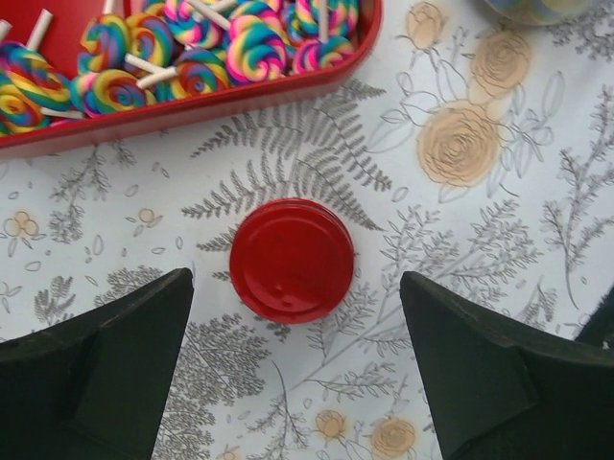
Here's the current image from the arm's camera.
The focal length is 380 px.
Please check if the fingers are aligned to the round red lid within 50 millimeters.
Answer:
yes
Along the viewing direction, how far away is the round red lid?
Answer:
184 millimeters
